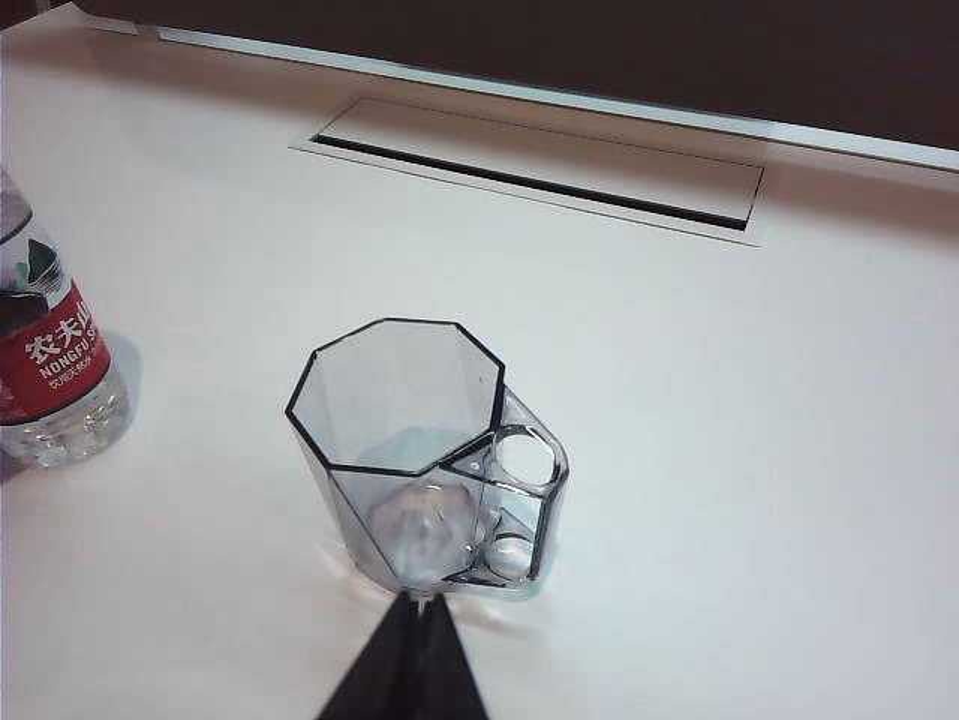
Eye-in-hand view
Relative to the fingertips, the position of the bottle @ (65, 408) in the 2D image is higher.
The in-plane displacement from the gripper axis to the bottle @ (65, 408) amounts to 0.203 meters left and 0.115 meters down.
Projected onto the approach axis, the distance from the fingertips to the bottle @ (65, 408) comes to 0.208 meters.
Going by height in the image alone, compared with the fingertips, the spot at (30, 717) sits lower.
